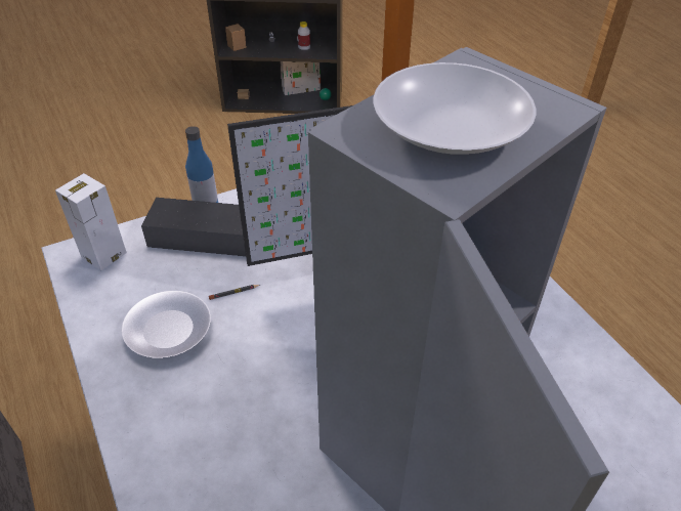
1. Find the distance between the bowl located at 454,108 and the camera.
(A) 112 centimeters (B) 71 centimeters
B
2. Find the distance between the box located at 194,226 and the camera.
(A) 87 centimeters (B) 242 centimeters (C) 145 centimeters
C
3. Find the distance between the surface at 224,472 and the camera.
(A) 59 centimeters (B) 207 centimeters (C) 389 centimeters (D) 110 centimeters
D
4. Find the distance between the bottle located at 199,169 and the camera.
(A) 308 centimeters (B) 147 centimeters
B
5. Find the distance between the surface at 140,247 and the camera.
(A) 150 centimeters (B) 16 centimeters (C) 71 centimeters (D) 33 centimeters
A
